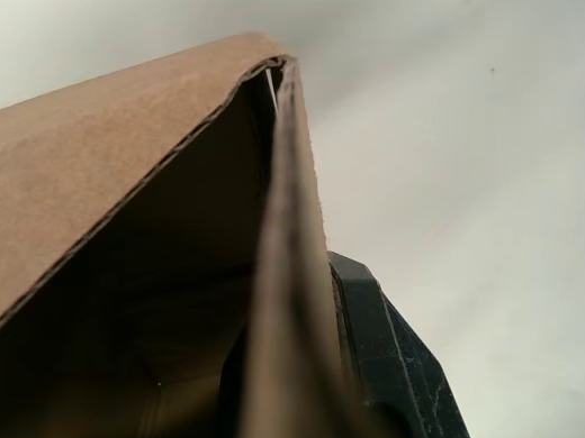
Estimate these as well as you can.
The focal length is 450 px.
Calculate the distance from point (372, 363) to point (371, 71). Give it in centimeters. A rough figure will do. 12
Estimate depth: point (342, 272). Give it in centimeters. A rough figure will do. 8
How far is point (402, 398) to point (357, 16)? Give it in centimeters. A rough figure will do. 14
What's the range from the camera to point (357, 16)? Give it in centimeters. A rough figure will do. 16
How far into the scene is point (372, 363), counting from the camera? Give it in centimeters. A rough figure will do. 6
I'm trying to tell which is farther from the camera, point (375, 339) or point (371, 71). point (371, 71)
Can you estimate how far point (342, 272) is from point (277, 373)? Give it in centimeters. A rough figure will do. 2
